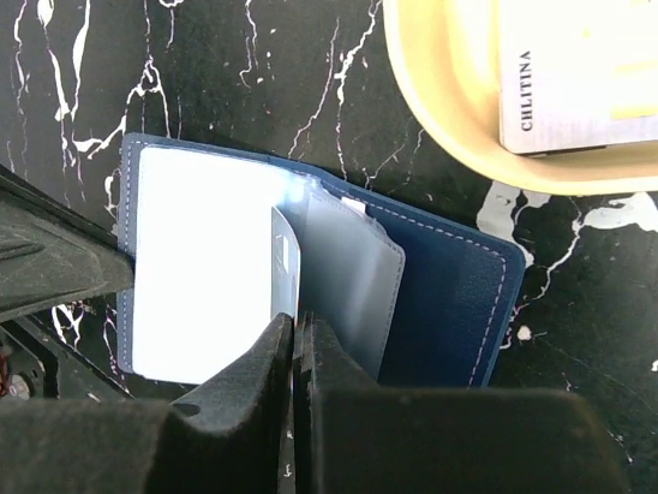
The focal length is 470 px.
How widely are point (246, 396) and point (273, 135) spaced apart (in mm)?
115

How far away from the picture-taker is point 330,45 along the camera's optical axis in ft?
0.506

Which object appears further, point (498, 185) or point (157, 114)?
point (157, 114)

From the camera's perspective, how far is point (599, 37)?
0.337 ft

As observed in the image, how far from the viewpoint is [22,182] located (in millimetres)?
186

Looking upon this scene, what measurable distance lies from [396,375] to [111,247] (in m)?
0.121

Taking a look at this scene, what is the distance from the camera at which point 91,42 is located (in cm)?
20.8

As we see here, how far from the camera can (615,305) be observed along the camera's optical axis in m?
0.131

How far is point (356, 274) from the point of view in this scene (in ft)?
0.484

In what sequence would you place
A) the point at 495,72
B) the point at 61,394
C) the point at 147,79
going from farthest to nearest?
1. the point at 61,394
2. the point at 147,79
3. the point at 495,72

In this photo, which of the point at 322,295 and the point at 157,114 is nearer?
the point at 322,295

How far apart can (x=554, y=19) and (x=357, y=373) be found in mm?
88

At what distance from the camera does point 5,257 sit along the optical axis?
0.169 meters

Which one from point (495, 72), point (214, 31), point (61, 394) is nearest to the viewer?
point (495, 72)

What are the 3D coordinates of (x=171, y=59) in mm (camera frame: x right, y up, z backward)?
(-62, 74, -188)

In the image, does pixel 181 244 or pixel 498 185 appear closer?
pixel 498 185

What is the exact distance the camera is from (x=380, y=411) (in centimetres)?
3.4

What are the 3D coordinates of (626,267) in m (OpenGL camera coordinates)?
(0.080, -0.006, -0.127)

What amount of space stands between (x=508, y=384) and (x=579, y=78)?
93 millimetres

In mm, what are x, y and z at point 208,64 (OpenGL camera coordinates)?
(-45, 69, -180)

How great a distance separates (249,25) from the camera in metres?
0.167

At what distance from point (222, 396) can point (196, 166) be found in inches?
4.56

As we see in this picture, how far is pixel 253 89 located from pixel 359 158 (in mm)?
48
